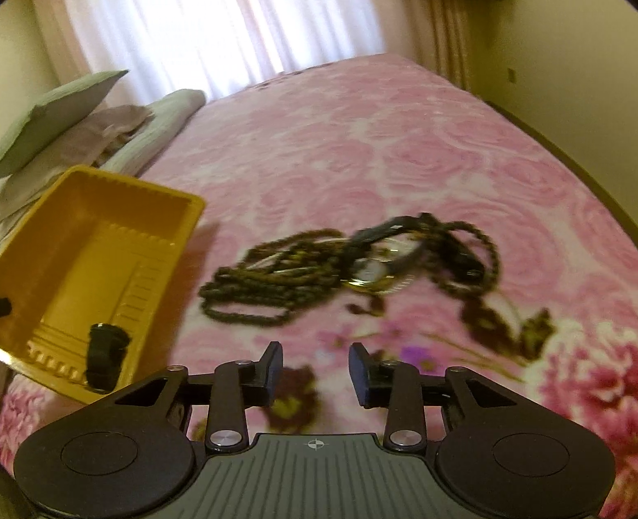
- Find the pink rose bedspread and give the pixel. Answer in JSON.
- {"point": [356, 136]}
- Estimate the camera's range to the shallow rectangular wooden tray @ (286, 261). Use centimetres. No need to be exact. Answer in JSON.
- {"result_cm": null}
